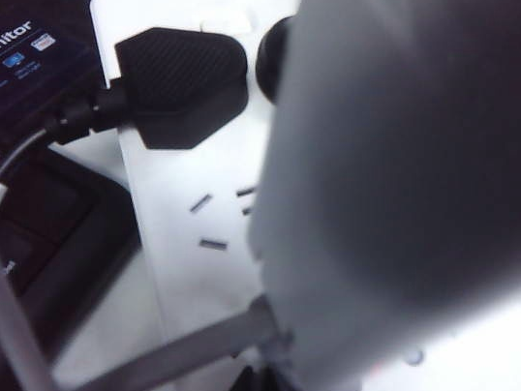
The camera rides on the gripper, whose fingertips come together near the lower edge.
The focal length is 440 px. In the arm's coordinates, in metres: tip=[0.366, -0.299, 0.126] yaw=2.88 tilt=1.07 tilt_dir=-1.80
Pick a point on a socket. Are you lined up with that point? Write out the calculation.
Socket: at (187, 171)
Going straight down, the gripper lands at: (257, 373)
Gap right in the picture ≈ -0.026 m
Gap up in the picture ≈ 0.059 m
Picture right, in the arm's axes = (cos(yaw), sin(yaw)) = (cos(2.88), sin(2.88)) = (-0.966, 0.259)
Picture up, in the arm's axes = (-sin(yaw), cos(yaw)) = (-0.259, -0.966)
Move = gap right × picture right + gap up × picture up = -0.026 × (-0.966, 0.259) + 0.059 × (-0.259, -0.966) = (0.010, -0.064) m
New position = tip + move = (0.366, -0.299) + (0.010, -0.064) = (0.376, -0.363) m
Distance to move = √(0.010² + (-0.064)²) = 0.065 m
Lined up (within 0.02 m)? 0.065 ≥ 0.02, so no
